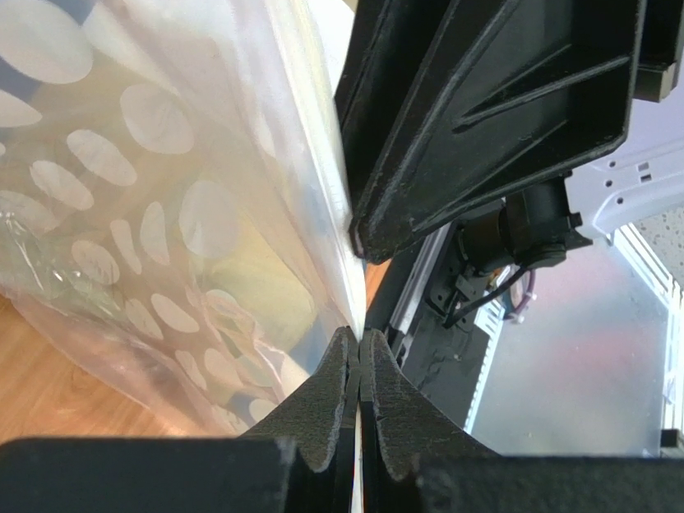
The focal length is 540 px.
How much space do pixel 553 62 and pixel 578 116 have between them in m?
0.020

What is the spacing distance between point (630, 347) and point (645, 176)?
447 mm

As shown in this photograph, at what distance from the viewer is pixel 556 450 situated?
0.613 metres

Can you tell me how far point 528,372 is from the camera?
0.619m

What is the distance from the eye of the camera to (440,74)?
0.379ft

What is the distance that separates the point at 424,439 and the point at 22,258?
319mm

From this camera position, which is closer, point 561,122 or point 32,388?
point 561,122

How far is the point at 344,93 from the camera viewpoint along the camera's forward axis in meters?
0.132

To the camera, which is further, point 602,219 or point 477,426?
point 477,426

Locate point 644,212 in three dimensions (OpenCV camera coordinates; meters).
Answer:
(0.260, -0.038, 0.449)

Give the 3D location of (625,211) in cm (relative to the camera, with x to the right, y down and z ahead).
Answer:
(24.5, -3.9, 45.2)

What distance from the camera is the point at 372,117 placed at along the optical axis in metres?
0.135

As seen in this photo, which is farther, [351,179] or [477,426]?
[477,426]

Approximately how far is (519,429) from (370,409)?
21.92 inches

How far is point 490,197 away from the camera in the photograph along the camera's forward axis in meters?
0.136

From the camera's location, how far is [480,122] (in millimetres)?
126

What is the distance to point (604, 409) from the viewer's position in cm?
69.8
